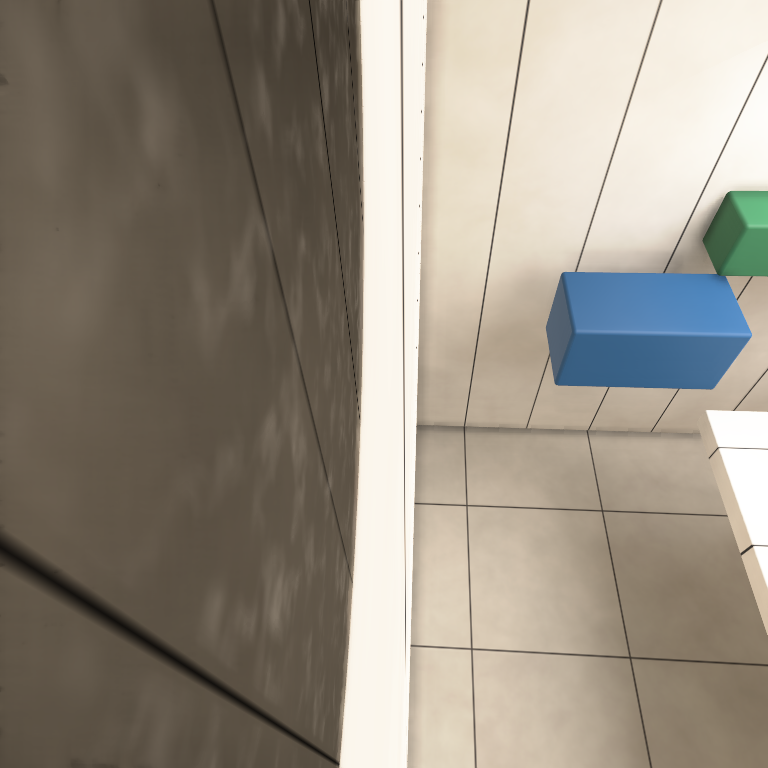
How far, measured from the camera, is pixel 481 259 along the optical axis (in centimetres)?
161.1

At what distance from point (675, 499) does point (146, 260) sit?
7.475 ft

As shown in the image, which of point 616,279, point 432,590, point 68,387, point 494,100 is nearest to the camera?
point 68,387

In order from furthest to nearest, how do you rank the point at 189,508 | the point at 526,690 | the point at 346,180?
the point at 526,690 → the point at 346,180 → the point at 189,508

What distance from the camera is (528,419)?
88.43 inches

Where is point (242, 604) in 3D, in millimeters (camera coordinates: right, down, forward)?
(-85, 133, 337)

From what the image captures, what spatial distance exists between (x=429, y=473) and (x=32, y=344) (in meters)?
2.097

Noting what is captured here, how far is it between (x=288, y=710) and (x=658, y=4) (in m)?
1.335

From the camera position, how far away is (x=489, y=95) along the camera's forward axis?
124.2 centimetres

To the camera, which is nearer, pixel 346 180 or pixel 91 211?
pixel 91 211

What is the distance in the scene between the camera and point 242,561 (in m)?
0.335

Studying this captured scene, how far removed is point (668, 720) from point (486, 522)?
78.9cm

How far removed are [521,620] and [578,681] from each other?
0.235 metres

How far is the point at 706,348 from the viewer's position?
135.9 cm

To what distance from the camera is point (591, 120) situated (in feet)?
4.178

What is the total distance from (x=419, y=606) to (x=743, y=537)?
101.8 centimetres

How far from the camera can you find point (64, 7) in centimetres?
15.7

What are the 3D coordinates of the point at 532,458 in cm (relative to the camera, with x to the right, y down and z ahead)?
(59.0, 29.6, 222.1)

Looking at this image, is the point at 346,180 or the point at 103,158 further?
the point at 346,180

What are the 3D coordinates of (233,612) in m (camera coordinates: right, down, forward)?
(-0.086, 0.131, 0.320)

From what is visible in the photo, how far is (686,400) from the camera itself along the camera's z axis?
2.086 m

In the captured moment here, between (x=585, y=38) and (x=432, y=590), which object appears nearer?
(x=585, y=38)

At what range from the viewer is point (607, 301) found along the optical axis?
1.397 m
